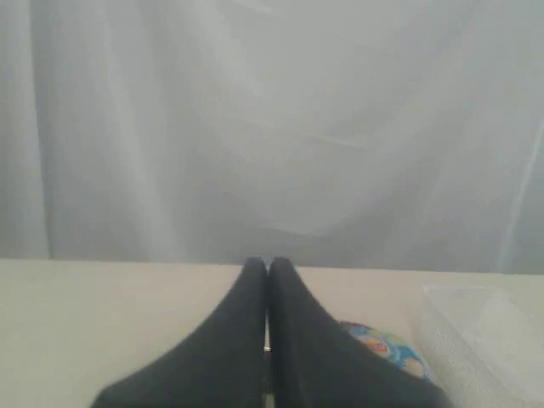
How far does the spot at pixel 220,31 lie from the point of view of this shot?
83.2 centimeters
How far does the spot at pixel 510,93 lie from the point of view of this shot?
103.2 centimeters
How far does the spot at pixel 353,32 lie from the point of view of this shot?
90.1 centimeters
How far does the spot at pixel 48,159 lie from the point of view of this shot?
83.1 centimeters
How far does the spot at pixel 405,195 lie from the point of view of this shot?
107.8 centimeters
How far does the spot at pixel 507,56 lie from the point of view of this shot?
99.9 centimeters
